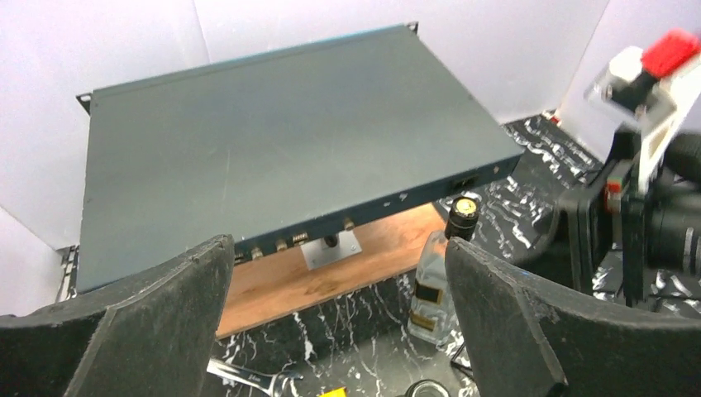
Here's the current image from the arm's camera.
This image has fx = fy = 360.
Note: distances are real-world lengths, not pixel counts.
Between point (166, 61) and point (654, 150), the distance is 59.3 cm.
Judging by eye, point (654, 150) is 19.9 cm from the camera.
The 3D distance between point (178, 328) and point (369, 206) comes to 26.0 cm.
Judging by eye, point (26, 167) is 58.0 cm from the camera.
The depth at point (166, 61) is 54.2 cm.
